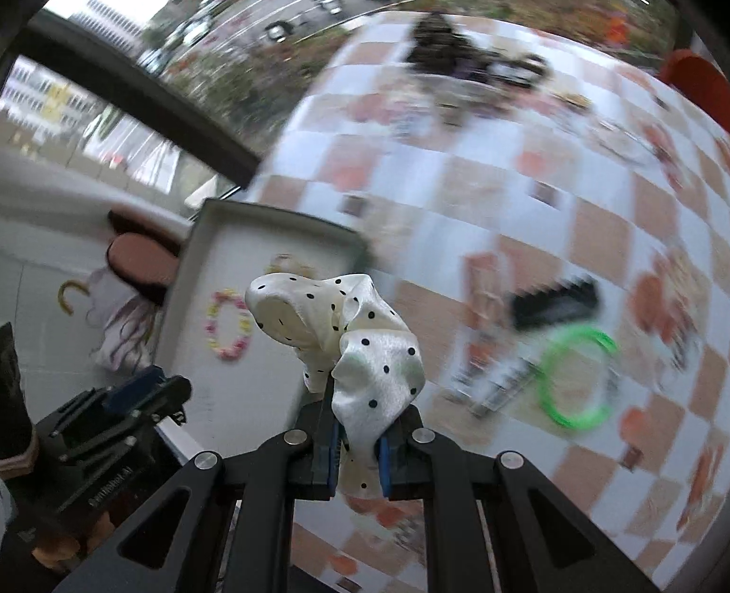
Input: I want to know how far point (568, 340) is from the camera. Give it in m. Round it. Reply in plain English.
Output: That's 0.19 m.
Input: Find the depth of point (166, 342). Give it in m. Round it. Reply in plain English.
Output: Estimated at 0.30 m.
Input: How far does the camera sit from point (286, 411), in m? Round it. Reply in plain English.
Output: I'd estimate 0.25 m.
